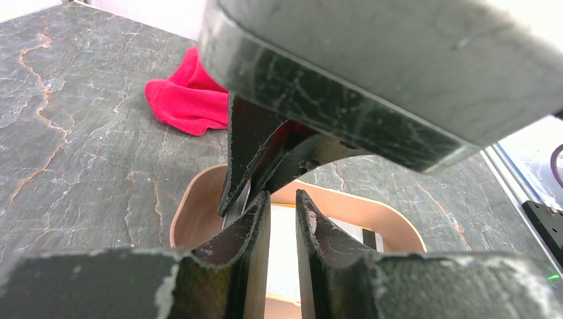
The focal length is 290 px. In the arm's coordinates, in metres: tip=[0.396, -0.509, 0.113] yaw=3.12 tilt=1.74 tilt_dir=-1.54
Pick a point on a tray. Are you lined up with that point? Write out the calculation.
Tray: pixel (189, 219)
Going straight down, the gripper lands at: (282, 196)
Error right in the picture: about -0.053 m
Error up in the picture: about 0.030 m (as if seen from straight overhead; perspective puts the point's pixel below the landing spot)
Picture right, in the arm's axes = (cos(yaw), sin(yaw)) = (cos(3.12), sin(3.12)) = (-1.000, 0.022)
Picture up, in the arm's axes = (-sin(yaw), cos(yaw)) = (-0.022, -1.000)
Move = error right * picture right + error up * picture up = -0.053 * (-1.000, 0.022) + 0.030 * (-0.022, -1.000) = (0.052, -0.031) m
Goal = tip + move = (0.396, -0.509) + (0.052, -0.031) = (0.448, -0.540) m
Distance to move = sqrt(0.052^2 + (-0.031)^2) = 0.061 m
Lined up (within 0.02 m)? 0.061 >= 0.02, so no
